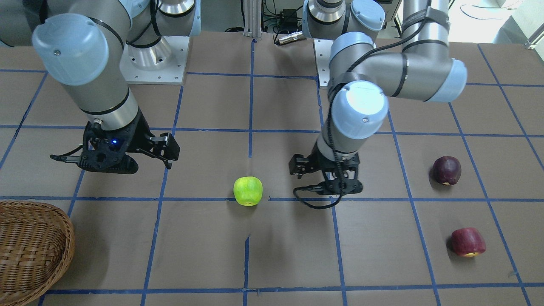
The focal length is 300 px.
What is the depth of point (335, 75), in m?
0.52
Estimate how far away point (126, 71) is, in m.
1.05
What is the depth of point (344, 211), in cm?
84.8
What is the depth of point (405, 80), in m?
0.48
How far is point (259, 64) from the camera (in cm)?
111.6
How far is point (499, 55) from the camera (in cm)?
122.1
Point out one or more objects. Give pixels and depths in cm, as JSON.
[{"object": "dark red apple", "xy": [448, 171], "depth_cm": 85.9}, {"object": "aluminium frame post", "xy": [253, 9], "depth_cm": 109.0}, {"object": "bright red apple", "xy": [466, 242], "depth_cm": 75.5}]
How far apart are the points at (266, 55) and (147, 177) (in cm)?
63.3
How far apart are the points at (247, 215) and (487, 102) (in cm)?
96.4
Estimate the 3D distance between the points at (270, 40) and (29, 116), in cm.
87.0
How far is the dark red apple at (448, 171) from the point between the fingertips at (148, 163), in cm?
80.7
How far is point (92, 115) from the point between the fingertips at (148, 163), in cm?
21.3
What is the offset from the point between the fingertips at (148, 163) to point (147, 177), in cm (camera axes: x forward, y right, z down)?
24.3, -10.5, 4.9
